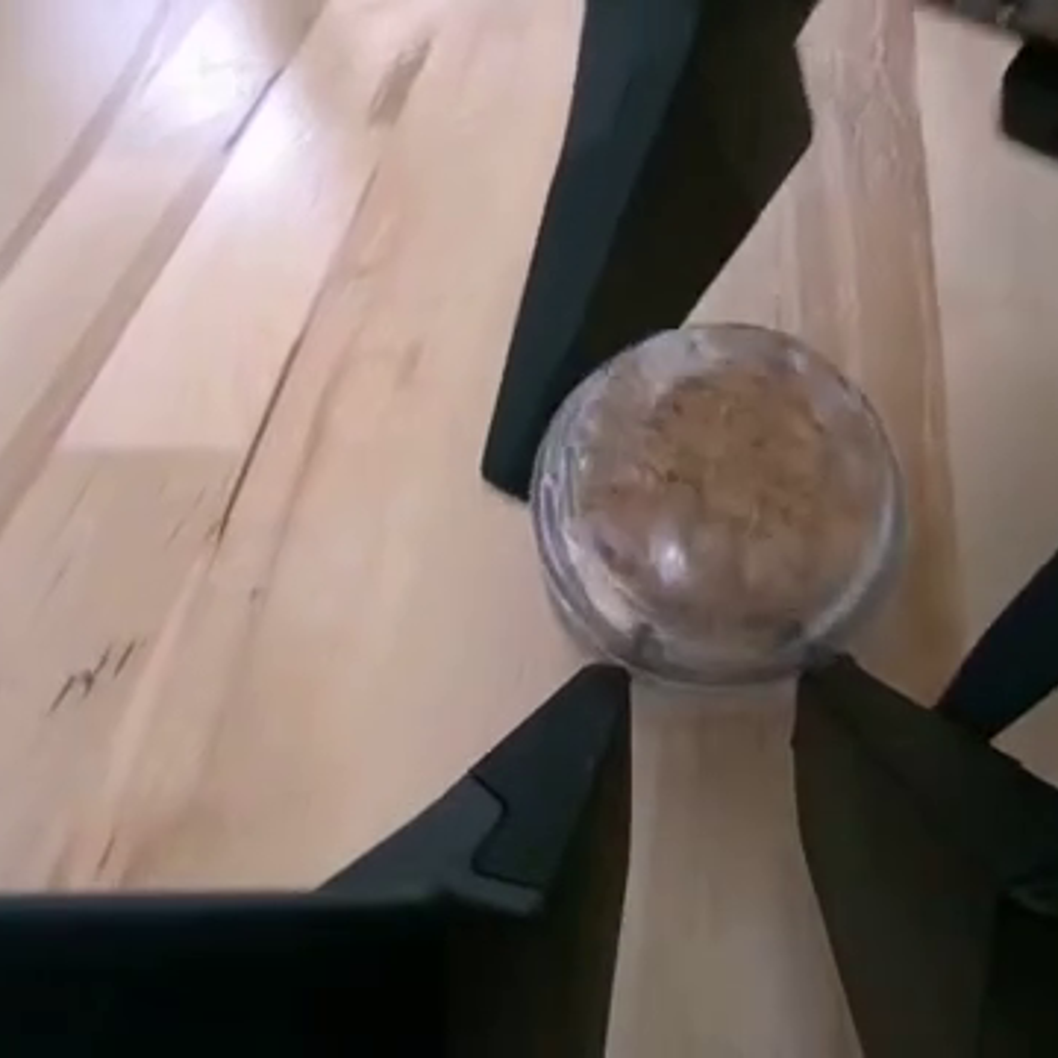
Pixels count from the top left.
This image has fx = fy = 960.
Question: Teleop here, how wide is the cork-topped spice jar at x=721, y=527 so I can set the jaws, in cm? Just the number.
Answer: 3.4

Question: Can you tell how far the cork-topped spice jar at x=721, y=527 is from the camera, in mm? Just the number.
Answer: 86

